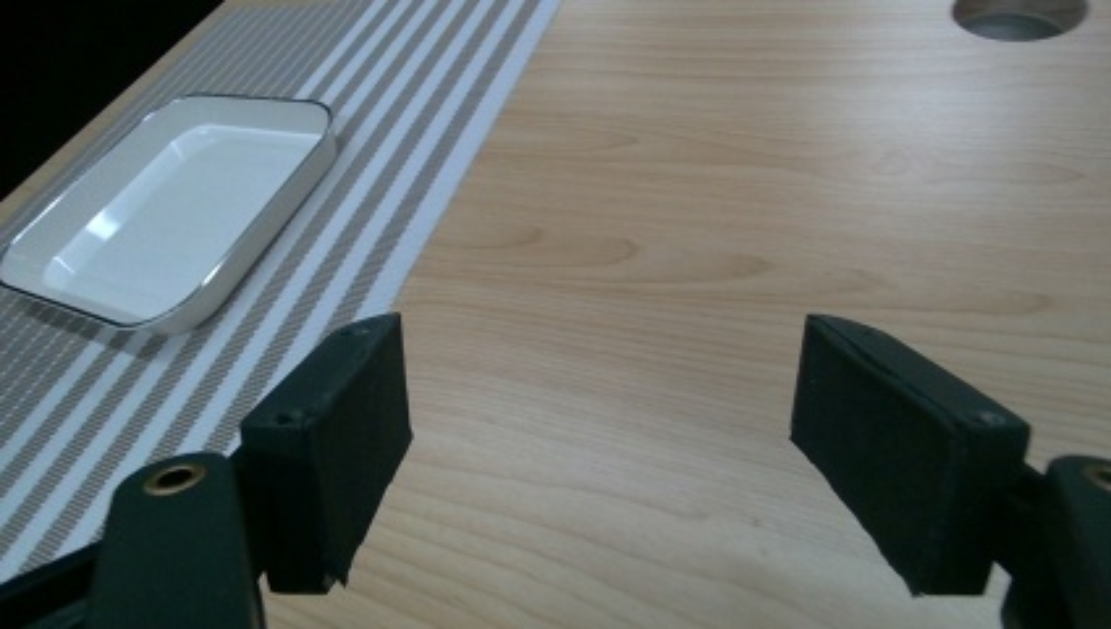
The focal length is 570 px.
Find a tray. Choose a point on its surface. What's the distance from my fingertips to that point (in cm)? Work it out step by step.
Where the fingertips would meet: pixel (599, 347), depth ~ 11.2 cm
Tray: pixel (137, 252), depth ~ 30.0 cm
Forward = object depth - fingertip depth = 30.0 - 11.2 = 18.8 cm
Right of the fingertips ~ -23.0 cm
Down from the fingertips ~ -3.9 cm
Total distance = sqrt(forward**2 + right**2 + down**2) = sqrt(18.8**2 + (-23.0)**2 + (-3.9)**2) = 30.0 cm
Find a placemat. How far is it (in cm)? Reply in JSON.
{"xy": [116, 399], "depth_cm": 24.4}
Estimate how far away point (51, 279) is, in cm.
30.1
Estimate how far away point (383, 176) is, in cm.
28.8
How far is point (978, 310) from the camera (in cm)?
18.0
